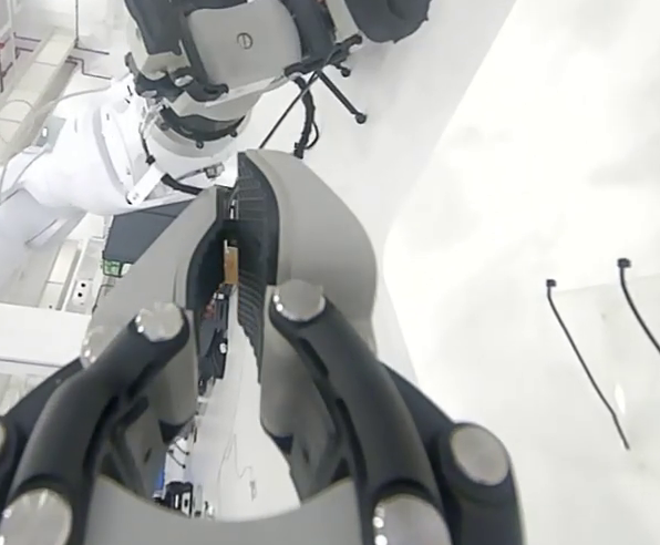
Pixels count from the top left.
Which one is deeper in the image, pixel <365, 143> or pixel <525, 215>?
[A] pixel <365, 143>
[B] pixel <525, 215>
[A] pixel <365, 143>
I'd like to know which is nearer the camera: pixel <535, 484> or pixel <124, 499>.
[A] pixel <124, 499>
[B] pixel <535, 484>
[A] pixel <124, 499>
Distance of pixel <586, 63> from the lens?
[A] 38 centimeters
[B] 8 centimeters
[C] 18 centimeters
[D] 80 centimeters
[A] 38 centimeters
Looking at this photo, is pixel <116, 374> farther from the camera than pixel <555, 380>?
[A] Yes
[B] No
[B] No
